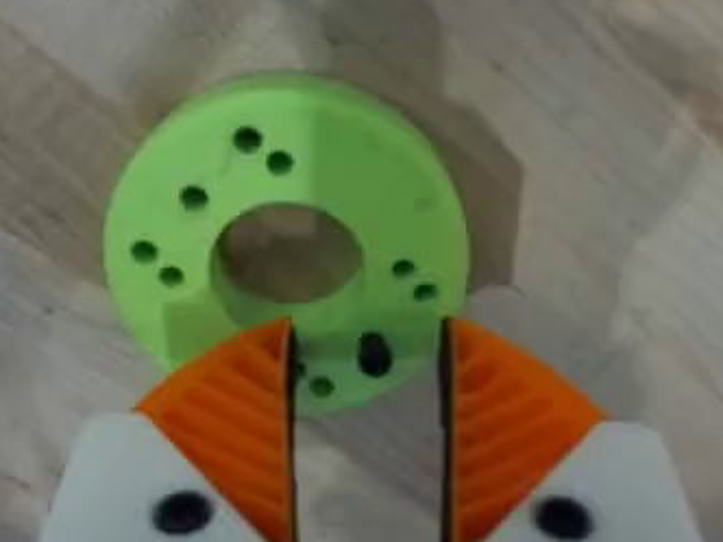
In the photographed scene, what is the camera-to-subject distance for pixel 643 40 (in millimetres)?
189

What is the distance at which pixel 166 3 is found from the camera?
18.3 centimetres

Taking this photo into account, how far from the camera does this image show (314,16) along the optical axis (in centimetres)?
18.5

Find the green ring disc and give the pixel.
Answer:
(388, 194)

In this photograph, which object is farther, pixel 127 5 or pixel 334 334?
pixel 334 334

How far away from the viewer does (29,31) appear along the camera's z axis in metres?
0.184

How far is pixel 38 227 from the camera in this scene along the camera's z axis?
0.207m

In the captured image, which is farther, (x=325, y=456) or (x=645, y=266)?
(x=325, y=456)

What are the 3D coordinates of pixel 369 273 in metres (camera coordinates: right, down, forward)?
(0.002, 0.001, 0.205)

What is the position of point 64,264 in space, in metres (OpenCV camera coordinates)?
(-0.079, -0.002, 0.211)

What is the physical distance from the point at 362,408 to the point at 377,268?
0.180ft

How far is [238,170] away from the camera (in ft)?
0.590

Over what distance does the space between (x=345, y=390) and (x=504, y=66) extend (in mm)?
90

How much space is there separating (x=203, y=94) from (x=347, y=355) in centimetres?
7.5

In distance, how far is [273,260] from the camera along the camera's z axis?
211 millimetres

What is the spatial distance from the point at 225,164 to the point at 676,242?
0.121 m

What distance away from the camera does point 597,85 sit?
0.637 ft

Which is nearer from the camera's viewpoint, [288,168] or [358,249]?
[288,168]
